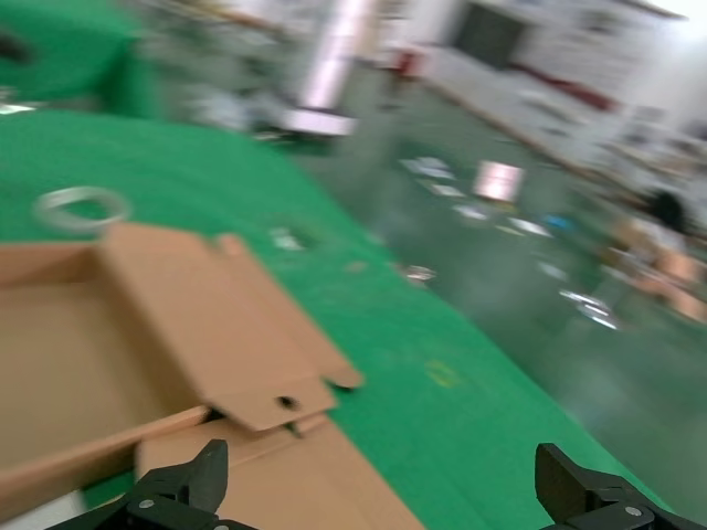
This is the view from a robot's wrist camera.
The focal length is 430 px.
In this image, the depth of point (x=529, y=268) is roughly 3.2 m.
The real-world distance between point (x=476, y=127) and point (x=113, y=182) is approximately 5.8 m.
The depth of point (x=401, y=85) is 6.0 m.
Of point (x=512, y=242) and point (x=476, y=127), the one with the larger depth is point (x=476, y=127).
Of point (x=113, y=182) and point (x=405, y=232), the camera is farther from point (x=405, y=232).
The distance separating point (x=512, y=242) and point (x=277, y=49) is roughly 3.2 m.
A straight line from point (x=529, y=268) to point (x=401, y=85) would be 3.8 m long.
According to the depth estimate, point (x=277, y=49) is 4.6 m from the camera.
